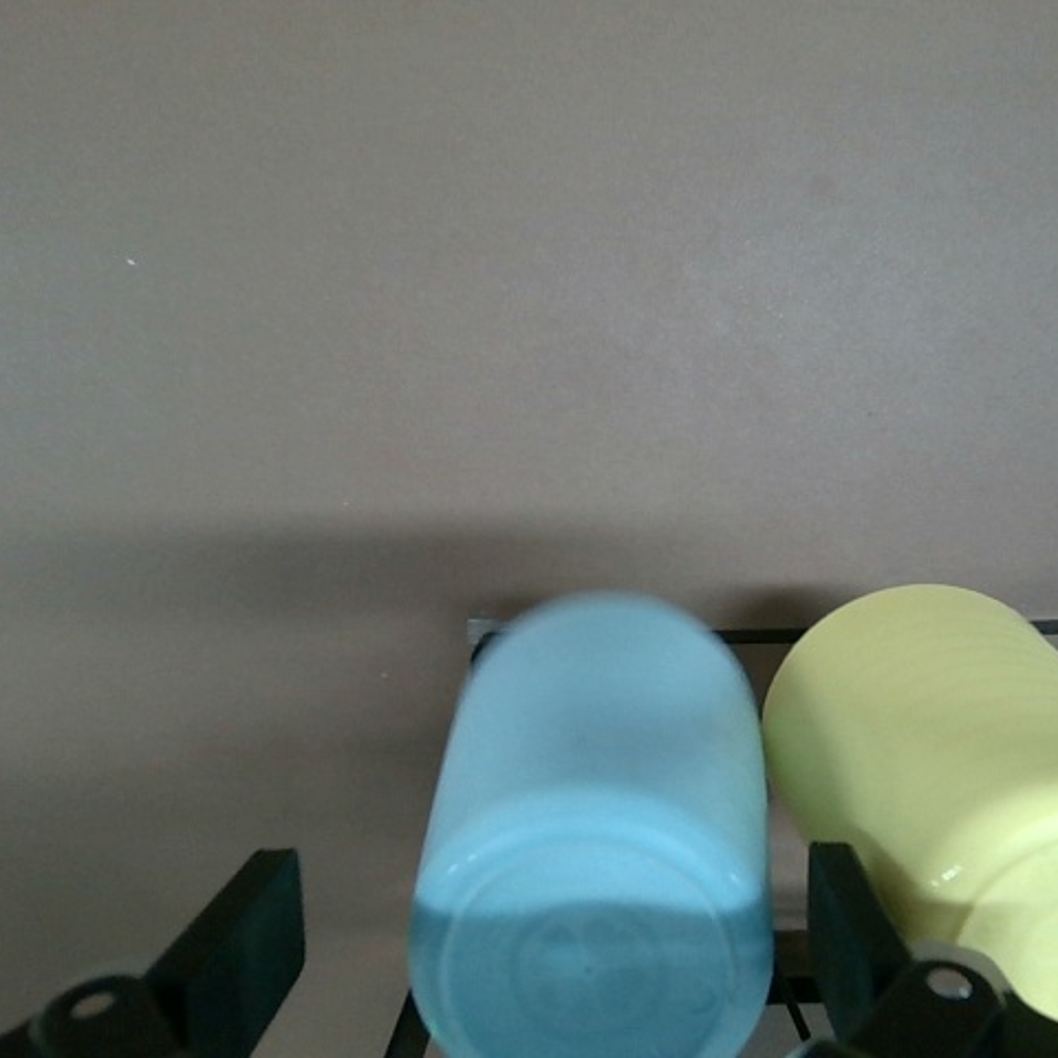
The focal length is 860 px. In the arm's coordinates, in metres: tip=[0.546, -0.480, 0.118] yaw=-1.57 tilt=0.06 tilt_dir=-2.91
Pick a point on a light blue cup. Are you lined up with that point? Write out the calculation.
Light blue cup: at (594, 913)
Going straight down, the gripper lands at: (559, 861)
Offset right in the image ≈ 0.008 m
Offset up in the image ≈ 0.008 m (measured in the arm's xy plane; from this camera angle, the point appears below the landing spot)
Image right, in the arm's axes = (cos(yaw), sin(yaw)) = (cos(-1.57), sin(-1.57)) = (0.001, -1.000)
Image up, in the arm's axes = (-sin(yaw), cos(yaw)) = (1.000, 0.001)
Move = offset right * image right + offset up * image up = 0.008 * (0.001, -1.000) + 0.008 * (1.000, 0.001) = (0.008, -0.008) m
New position = tip + move = (0.546, -0.480) + (0.008, -0.008) = (0.554, -0.488) m
Distance to move = sqrt(0.008^2 + (-0.008)^2) = 0.011 m
Lined up (within 0.02 m)? 0.011 < 0.02, so yes
